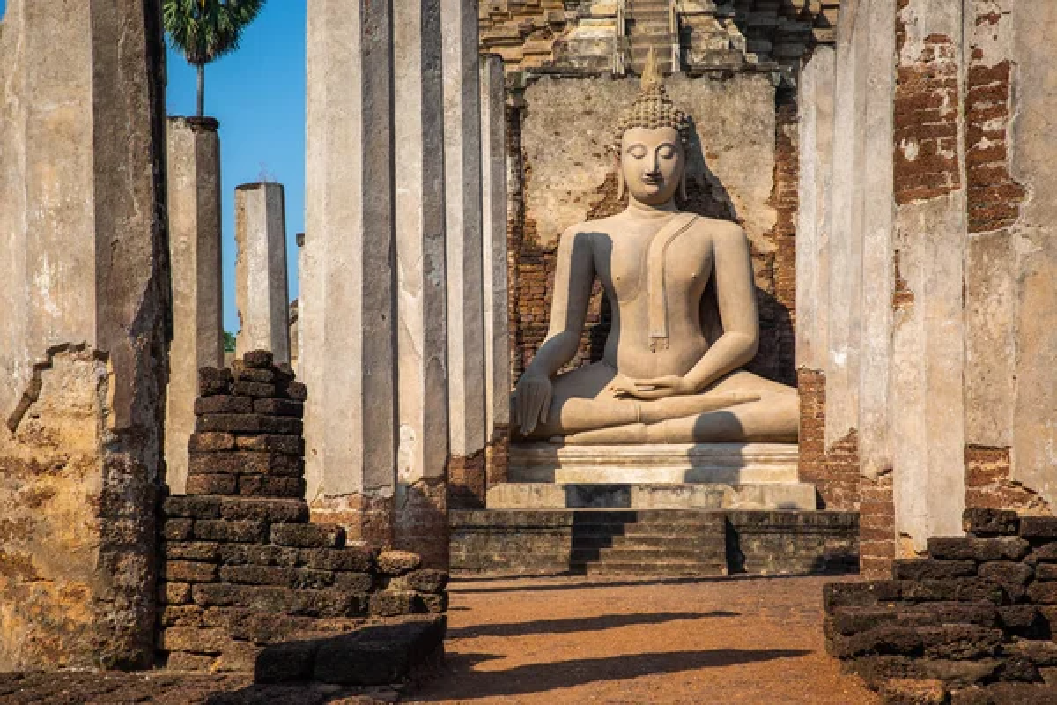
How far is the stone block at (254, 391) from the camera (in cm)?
982.8
